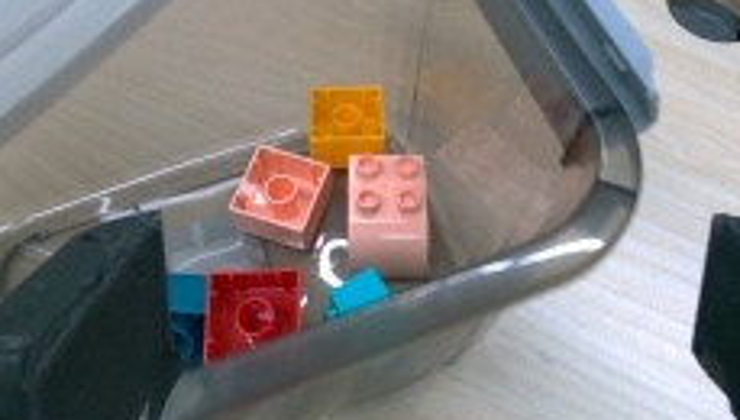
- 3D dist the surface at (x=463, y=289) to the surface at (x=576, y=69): 6.9 cm
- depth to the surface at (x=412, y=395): 26.9 cm
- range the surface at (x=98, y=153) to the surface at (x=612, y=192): 22.2 cm
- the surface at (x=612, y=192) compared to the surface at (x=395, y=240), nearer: The surface at (x=612, y=192)
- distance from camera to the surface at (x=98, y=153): 30.1 cm
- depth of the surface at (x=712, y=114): 33.0 cm
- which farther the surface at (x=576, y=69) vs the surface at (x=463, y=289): The surface at (x=576, y=69)
